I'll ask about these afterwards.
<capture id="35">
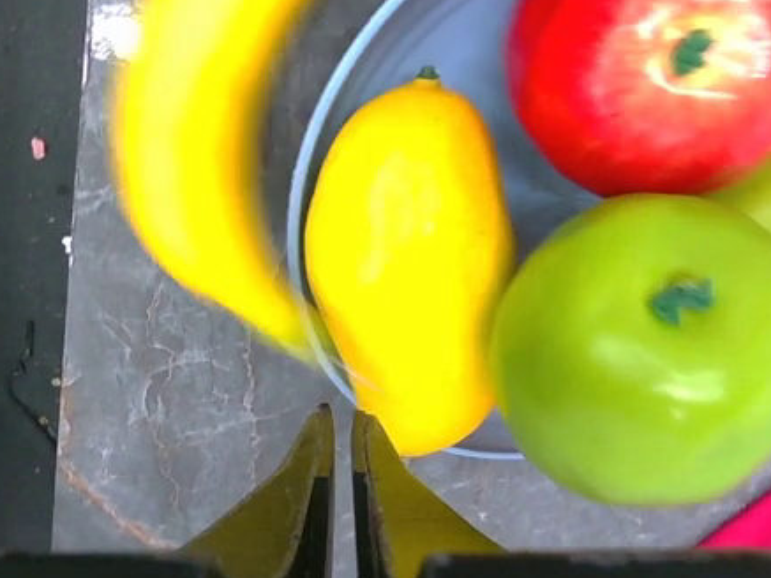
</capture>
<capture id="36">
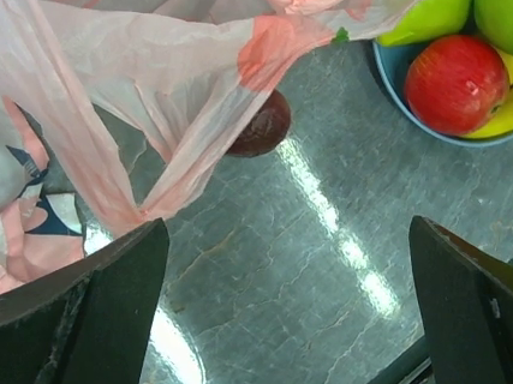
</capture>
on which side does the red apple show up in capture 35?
right
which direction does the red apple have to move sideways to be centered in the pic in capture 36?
left
